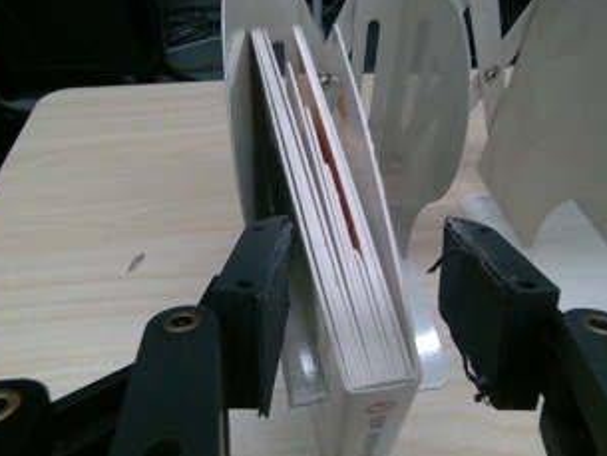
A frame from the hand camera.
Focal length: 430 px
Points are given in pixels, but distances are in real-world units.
The estimated distance from the spot at column 420, row 226 to the spot at column 281, row 411 is 15.2 cm.
Of the spot at column 231, row 239 and the spot at column 281, row 411, the lower depth value goes to the spot at column 281, row 411.
The depth of the spot at column 420, row 226 is 29.1 cm.
The spot at column 265, row 235 and the spot at column 526, row 52 differ in depth, and the closer of them is the spot at column 265, row 235.
Comparing the spot at column 16, row 231 and the spot at column 203, row 24, the smaller distance from the camera belongs to the spot at column 16, row 231.
Measured in 3D, the distance from the spot at column 203, row 24 to the spot at column 16, row 231 is 168.3 cm.
